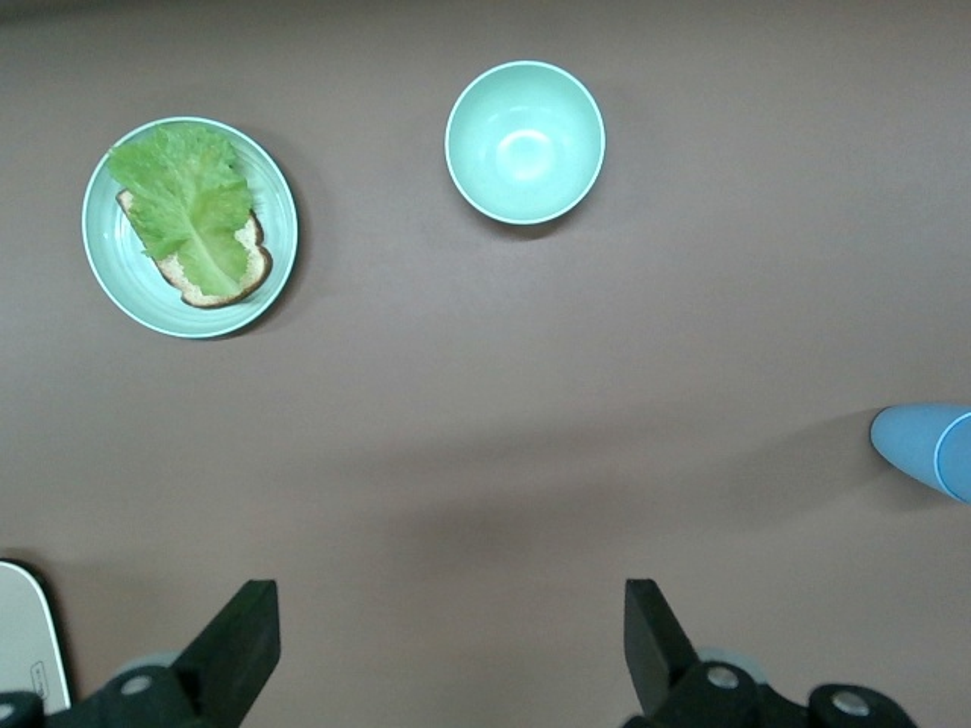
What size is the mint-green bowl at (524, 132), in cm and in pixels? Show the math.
Actual span ≈ 13.4 cm
Edges: (524, 61), (524, 223)
Apparent span = 223 - 61 = 162 px
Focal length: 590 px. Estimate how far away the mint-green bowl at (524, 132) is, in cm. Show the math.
Distance from the camera = focal length · actual span / apparent span = 590 · 13.4 / 162 = 48.8 cm
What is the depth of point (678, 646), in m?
0.116
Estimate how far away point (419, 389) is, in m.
0.565
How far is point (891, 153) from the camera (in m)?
0.535
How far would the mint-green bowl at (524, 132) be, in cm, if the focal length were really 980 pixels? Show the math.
Distance from the camera = focal length · actual span / apparent span = 980 · 13.4 / 162 = 81.1 cm
